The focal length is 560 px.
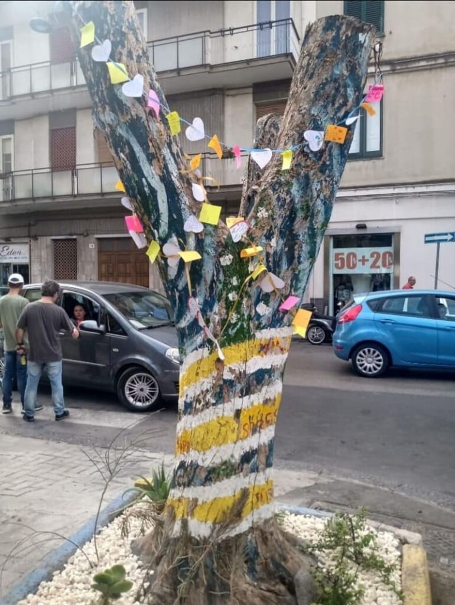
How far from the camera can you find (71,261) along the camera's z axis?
803 inches

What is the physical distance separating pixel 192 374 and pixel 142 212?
0.77m

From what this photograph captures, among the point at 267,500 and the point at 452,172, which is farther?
the point at 452,172

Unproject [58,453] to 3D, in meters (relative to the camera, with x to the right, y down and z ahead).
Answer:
(-1.71, 1.53, 5.70)

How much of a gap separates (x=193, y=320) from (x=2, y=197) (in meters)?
19.8

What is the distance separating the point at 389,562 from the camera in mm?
3119

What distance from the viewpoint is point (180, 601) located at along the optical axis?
2475 millimetres

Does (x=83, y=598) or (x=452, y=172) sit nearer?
(x=83, y=598)

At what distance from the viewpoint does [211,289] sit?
2.57 m

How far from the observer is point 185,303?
2.60 metres

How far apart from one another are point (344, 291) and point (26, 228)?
11.8 m

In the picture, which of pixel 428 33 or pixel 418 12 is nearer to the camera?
pixel 418 12

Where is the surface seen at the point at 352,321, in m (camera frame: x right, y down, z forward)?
(2.15, 0.33, 9.69)

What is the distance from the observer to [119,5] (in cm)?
240

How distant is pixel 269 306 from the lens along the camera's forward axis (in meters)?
2.61

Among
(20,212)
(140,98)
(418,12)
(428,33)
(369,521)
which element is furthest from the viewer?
(20,212)

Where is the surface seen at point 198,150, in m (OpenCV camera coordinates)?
(-0.85, -4.50, 16.70)

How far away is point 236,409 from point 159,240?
2.75 ft

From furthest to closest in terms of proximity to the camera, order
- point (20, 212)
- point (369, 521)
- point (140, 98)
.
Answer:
1. point (20, 212)
2. point (369, 521)
3. point (140, 98)

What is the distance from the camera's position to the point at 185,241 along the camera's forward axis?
254 cm

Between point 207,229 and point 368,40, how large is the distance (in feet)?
3.90

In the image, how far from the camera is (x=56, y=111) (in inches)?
780

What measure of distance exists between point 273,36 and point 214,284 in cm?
1570
